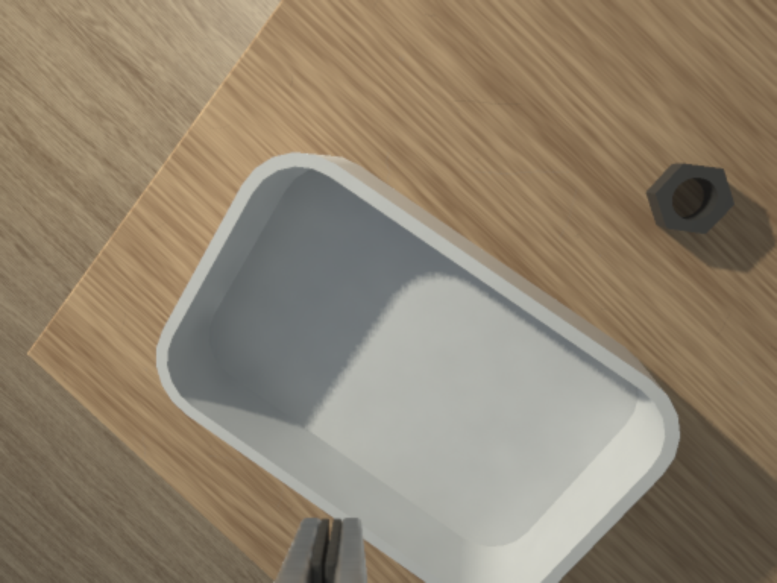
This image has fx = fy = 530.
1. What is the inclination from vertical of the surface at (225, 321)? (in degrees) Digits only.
90
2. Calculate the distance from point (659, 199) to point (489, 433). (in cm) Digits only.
16.1
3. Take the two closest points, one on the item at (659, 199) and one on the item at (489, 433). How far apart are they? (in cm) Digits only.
6.2
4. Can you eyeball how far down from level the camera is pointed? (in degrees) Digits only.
74
